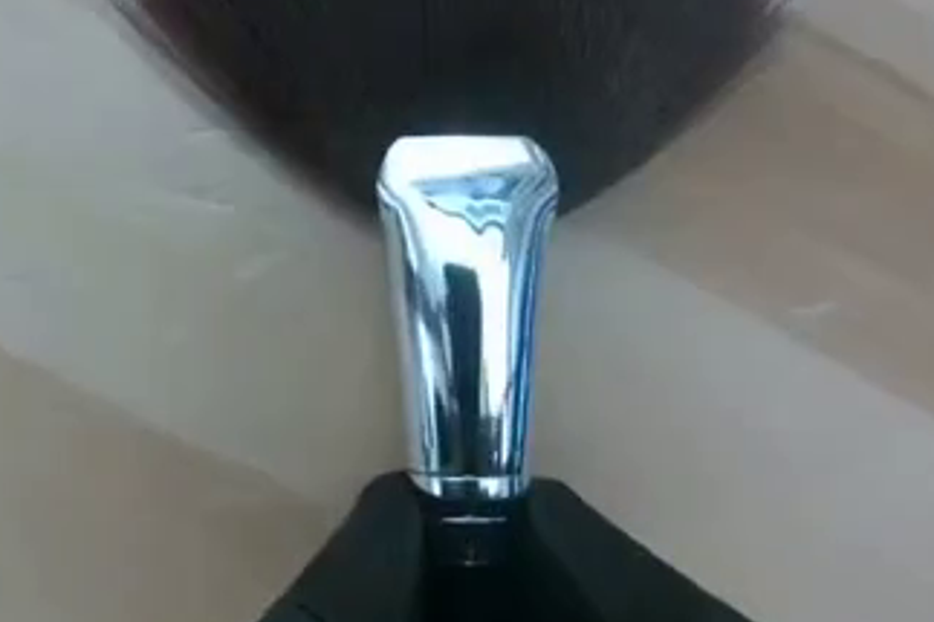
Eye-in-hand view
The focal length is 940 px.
<question>If this picture were rotated 90 degrees clockwise, which of the silver ferrule or the black handle would be further left? Return JSON.</question>
<answer>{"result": "the black handle"}</answer>
<question>When a scanner sweeps this picture from top to bottom, does it reach the silver ferrule later than the black handle? Return JSON.</question>
<answer>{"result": "no"}</answer>
